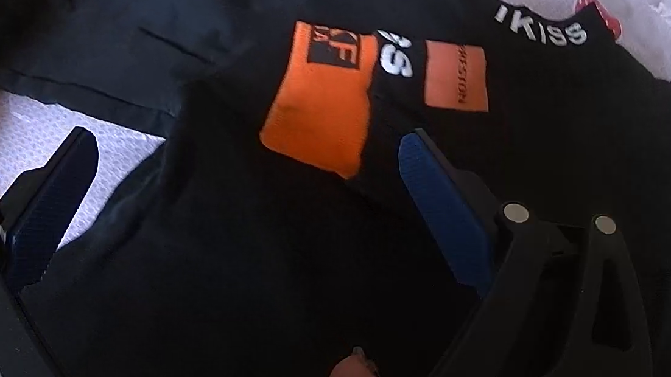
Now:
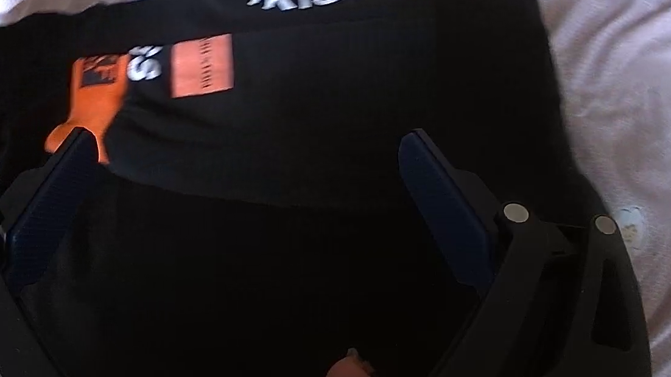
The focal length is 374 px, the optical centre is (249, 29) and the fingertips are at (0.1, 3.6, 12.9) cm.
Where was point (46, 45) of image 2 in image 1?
out of view
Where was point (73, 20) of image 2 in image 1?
out of view
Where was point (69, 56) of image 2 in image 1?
[286, 13]
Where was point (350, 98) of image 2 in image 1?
[588, 151]
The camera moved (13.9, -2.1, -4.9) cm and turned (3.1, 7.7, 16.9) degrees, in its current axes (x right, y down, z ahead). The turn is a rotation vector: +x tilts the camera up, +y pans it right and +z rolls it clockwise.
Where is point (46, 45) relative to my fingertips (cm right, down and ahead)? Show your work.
In image 1: out of view, so can't triangulate
Estimated depth: about 29.3 cm
Right of the camera: about -17.7 cm
Down from the camera: about 1.4 cm
From the fingertips = (right, down, depth) - fingertips = (-17.7, 1.4, 29.3) - (0.1, 3.6, 12.9) = (-17.8, -2.2, 16.4) cm
If I closed now, would that point be between the fingertips? no
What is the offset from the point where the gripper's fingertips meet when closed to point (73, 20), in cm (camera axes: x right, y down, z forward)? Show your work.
In image 1: out of view, so can't triangulate
Estimated depth: about 31.5 cm
Right of the camera: about -16.0 cm
Down from the camera: about -0.8 cm
From the fingertips = (right, down, depth) - fingertips = (-16.0, -0.8, 31.5) - (0.1, 3.6, 12.9) = (-16.1, -4.4, 18.6) cm
If I closed now, would that point be between the fingertips? no
